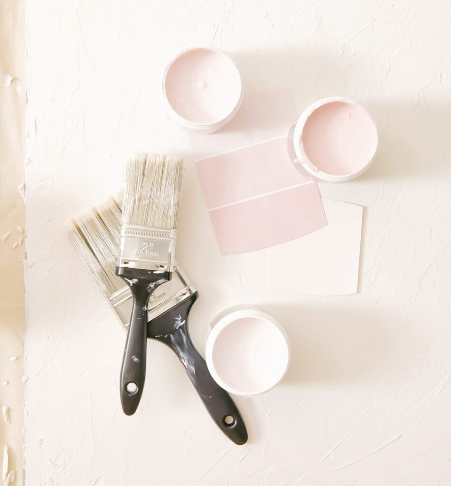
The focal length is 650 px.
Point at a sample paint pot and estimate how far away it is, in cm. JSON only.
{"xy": [247, 350], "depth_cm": 59.9}
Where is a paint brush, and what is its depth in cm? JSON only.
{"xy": [145, 255], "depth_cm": 57.5}
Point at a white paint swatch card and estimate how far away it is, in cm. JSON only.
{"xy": [321, 256], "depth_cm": 62.2}
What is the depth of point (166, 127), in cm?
61.6
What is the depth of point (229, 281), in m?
0.62
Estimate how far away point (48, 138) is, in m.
0.61
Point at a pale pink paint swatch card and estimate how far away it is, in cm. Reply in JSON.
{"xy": [257, 178], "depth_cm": 61.7}
